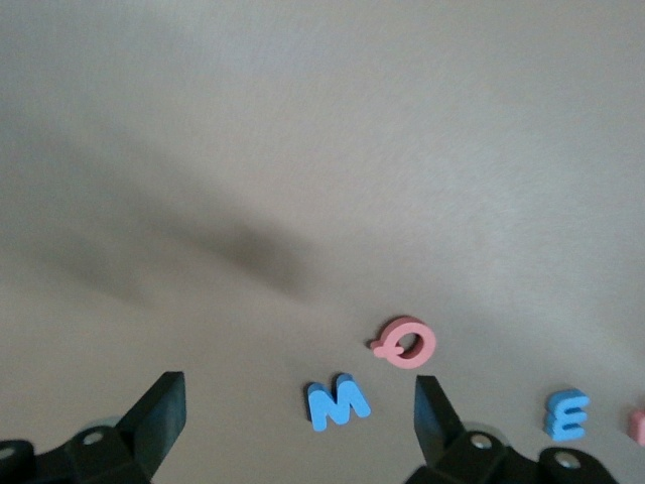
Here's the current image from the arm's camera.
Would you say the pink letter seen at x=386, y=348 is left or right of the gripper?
Confirmed: right.
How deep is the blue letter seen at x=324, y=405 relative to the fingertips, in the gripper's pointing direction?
About 7.8 centimetres.
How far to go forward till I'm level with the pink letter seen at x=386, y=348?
7.3 centimetres.
